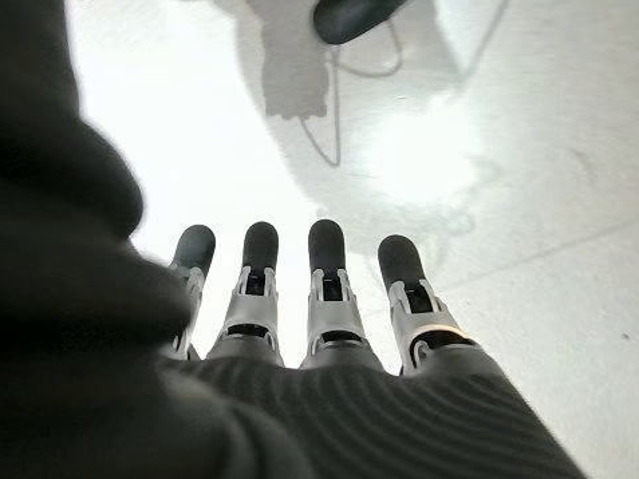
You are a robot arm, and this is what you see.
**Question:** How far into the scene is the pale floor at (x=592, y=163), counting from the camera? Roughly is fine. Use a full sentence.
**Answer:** In camera coordinates, the pale floor at (x=592, y=163) has a depth of 564 mm.

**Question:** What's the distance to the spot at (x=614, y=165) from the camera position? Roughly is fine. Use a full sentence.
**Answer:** Seen from the camera, the spot at (x=614, y=165) lies at a depth of 563 mm.

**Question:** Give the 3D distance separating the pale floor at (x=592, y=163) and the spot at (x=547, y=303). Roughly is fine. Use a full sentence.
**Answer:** The actual distance between the pale floor at (x=592, y=163) and the spot at (x=547, y=303) is close to 194 mm.

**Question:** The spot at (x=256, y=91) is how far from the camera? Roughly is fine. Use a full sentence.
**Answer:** The range from the camera to the spot at (x=256, y=91) is 579 mm.

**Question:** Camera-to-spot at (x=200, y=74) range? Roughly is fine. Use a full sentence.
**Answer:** In this image, the depth of the spot at (x=200, y=74) is roughly 572 mm.

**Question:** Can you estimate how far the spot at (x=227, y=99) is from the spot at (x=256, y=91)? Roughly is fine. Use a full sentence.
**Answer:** The spot at (x=256, y=91) and the spot at (x=227, y=99) are 45 mm apart.

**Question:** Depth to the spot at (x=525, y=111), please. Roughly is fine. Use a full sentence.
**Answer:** In camera coordinates, the spot at (x=525, y=111) has a depth of 555 mm.

